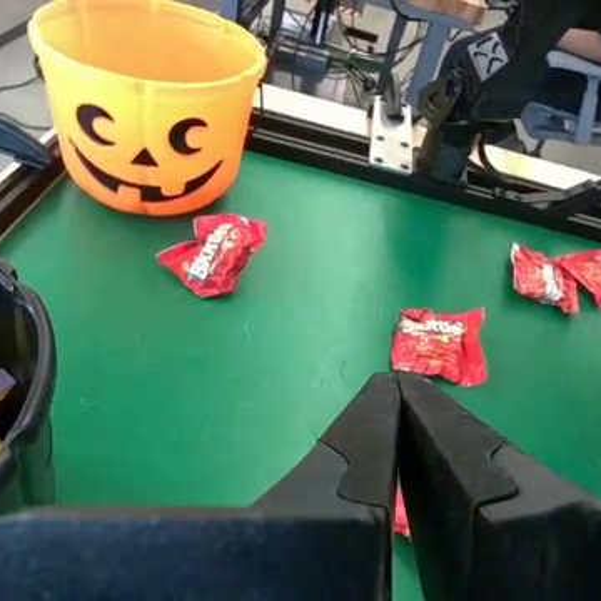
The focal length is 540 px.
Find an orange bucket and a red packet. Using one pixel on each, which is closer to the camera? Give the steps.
Orange bucket: at (152, 65), depth ≈ 50.6 cm
Red packet: at (438, 349), depth ≈ 42.6 cm
Compare the depths: 42.6 < 50.6
Closer: red packet
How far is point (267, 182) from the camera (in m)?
0.559
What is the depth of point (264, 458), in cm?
33.9
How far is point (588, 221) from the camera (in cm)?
62.8
